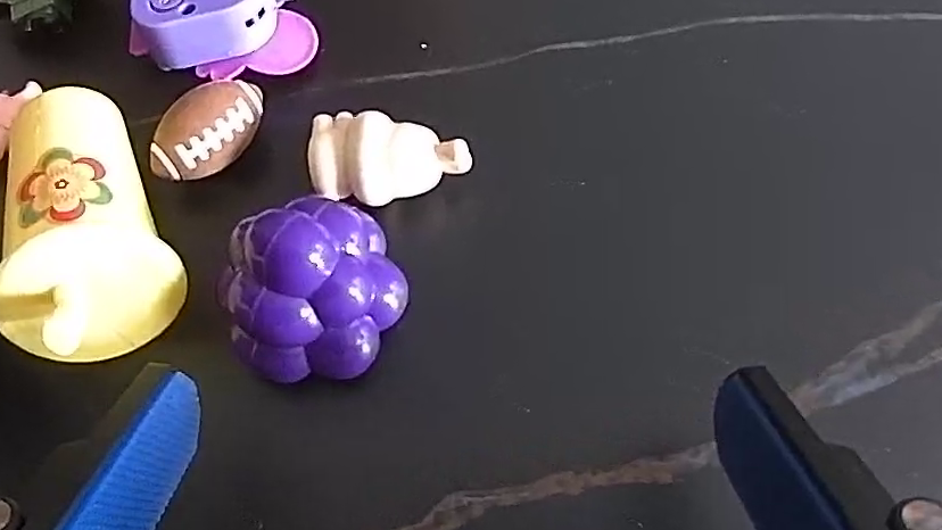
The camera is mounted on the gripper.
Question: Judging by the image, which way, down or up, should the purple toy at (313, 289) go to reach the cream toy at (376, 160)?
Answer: Up

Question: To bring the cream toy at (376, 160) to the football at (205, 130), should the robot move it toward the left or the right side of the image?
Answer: Left

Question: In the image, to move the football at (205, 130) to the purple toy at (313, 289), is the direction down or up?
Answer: Down

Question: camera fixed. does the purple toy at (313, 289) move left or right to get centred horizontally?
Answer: Right

